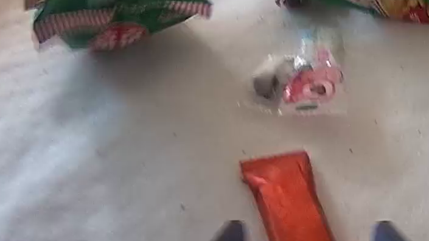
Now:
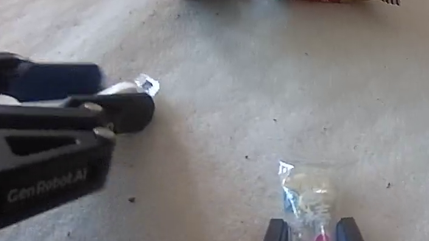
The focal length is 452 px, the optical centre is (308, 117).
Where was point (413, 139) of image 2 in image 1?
out of view
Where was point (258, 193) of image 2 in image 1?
[360, 182]
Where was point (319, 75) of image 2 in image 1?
[412, 86]
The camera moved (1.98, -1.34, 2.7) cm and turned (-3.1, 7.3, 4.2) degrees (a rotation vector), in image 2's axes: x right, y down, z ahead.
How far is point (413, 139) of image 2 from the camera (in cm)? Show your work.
In image 1: out of view, so can't triangulate
Depth by eye ~ 20.2 cm
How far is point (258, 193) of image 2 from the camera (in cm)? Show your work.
In image 1: (360, 182)
Lens distortion: small
Corrected for the turn = (360, 182) rotated by (3.1, -7.3, -4.2) degrees = (306, 155)
Parallax in x = 306 - 258 = 48 px
Pixels from centre = 306 - 308 = -2 px
Depth = (focal length * move right - pixels from centre * move ahead) / parallax = (452 * 1.98 - (-2) * 2.7) / 48 = (894.96 - (-5.4)) / 48 = 900.36 / 48 = 18.8 cm
